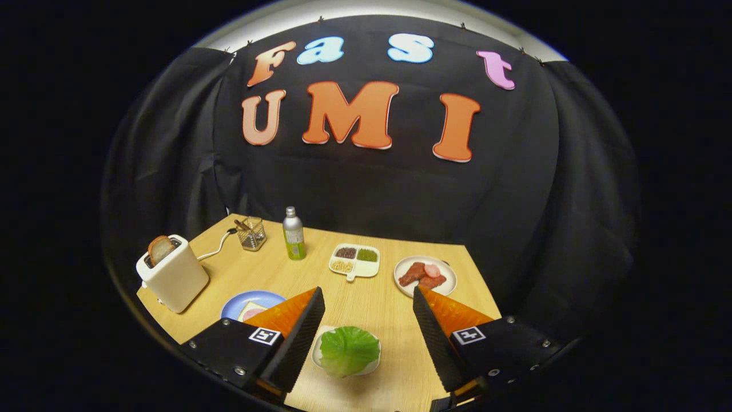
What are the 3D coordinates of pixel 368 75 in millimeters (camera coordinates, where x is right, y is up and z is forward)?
(-9, 593, 521)

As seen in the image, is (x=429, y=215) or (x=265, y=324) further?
(x=429, y=215)

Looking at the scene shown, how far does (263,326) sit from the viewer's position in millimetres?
71

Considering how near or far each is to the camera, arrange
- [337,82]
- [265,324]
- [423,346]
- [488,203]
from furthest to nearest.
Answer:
[488,203] > [337,82] > [423,346] > [265,324]

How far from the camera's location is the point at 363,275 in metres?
0.53

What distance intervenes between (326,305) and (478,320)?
1.412 feet

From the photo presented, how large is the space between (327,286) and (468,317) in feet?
1.55

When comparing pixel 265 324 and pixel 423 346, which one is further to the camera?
pixel 423 346

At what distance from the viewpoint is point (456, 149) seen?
60.2 centimetres

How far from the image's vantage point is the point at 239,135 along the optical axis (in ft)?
2.45

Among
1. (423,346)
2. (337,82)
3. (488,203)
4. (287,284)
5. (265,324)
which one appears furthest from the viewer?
(488,203)

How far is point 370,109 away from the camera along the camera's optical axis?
58.3cm

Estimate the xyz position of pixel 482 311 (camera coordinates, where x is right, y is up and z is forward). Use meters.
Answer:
(0.313, -0.315, 0.390)

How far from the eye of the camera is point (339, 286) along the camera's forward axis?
19.24 inches

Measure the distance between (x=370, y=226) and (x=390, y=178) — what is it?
0.26 m

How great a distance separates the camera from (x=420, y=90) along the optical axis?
0.52 m

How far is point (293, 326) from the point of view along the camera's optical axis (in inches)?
3.06

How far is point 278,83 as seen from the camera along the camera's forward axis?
57.8cm

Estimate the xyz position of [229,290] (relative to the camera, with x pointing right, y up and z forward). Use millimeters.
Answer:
(-408, -255, 382)

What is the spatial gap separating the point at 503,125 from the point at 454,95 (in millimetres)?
235

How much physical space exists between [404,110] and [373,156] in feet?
0.76

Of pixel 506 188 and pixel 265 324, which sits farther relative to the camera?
pixel 506 188

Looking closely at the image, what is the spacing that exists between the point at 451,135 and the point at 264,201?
3.147 feet
